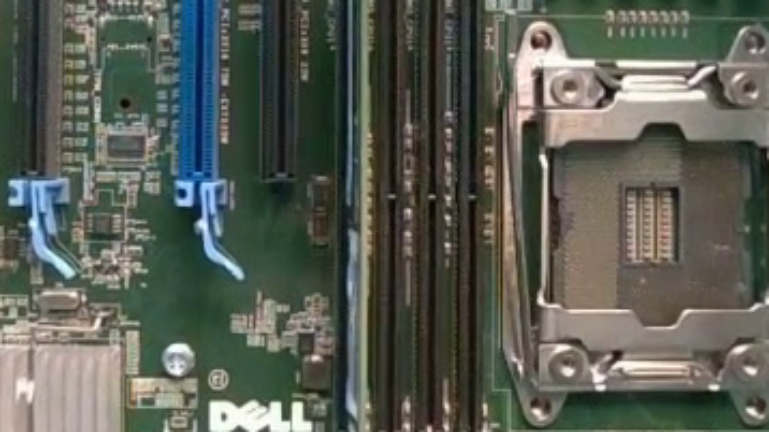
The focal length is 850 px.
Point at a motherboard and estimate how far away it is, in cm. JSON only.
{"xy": [404, 56], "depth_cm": 21.6}
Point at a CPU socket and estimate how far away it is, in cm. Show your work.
Location: (647, 170)
Endpoints: (654, 63), (654, 390)
Apparent span = 390 - 63 = 327 px
True span ~ 8.3 cm
Distance = focal length * true span / apparent span = 850 * 8.3 / 327 = 21.6 cm
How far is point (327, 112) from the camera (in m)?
0.220
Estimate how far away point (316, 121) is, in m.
0.220
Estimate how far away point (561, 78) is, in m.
0.213
